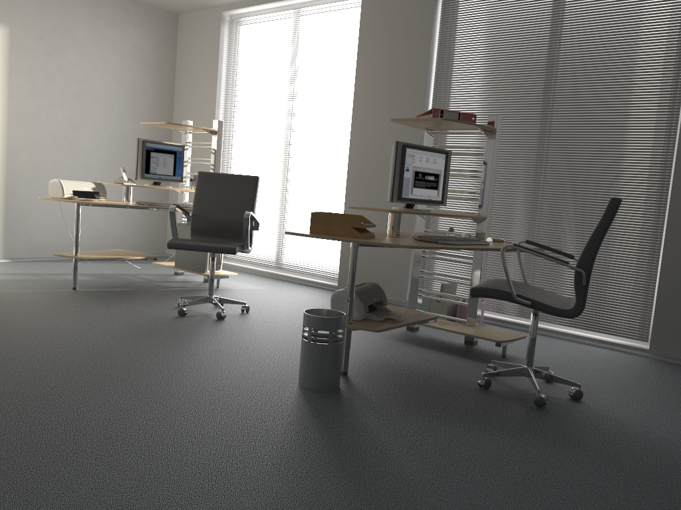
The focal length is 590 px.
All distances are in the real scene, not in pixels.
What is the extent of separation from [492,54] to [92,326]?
3702mm

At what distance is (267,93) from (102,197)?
7.39 feet

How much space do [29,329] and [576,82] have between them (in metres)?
4.16

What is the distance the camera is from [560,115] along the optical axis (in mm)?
4546

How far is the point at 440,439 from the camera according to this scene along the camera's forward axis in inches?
94.2

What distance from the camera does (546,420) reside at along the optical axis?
272 centimetres

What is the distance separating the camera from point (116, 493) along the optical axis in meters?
1.78

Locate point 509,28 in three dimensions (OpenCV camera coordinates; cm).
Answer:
(137, -183, 477)

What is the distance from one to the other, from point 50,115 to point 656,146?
5683mm

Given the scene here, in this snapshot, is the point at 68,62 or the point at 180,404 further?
the point at 68,62

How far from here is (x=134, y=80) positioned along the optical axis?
22.6 ft

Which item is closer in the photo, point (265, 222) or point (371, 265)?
point (371, 265)

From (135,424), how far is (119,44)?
18.4 ft

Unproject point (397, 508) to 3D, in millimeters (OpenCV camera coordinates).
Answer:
(176, 786, 1827)

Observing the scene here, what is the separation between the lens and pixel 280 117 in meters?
6.51

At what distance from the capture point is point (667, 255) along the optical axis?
13.3 ft

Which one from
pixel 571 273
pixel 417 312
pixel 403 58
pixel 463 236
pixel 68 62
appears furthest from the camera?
pixel 68 62

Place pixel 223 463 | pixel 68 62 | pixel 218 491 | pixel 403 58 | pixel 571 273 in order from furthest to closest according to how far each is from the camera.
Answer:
pixel 68 62 > pixel 403 58 > pixel 571 273 > pixel 223 463 > pixel 218 491

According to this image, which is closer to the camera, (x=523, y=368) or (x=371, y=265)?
(x=523, y=368)

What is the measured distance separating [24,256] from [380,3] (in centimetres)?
441

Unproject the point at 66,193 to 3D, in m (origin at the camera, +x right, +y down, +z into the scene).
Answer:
(-2.22, -0.50, 4.78)

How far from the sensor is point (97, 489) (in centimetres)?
179

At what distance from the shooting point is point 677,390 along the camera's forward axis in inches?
133
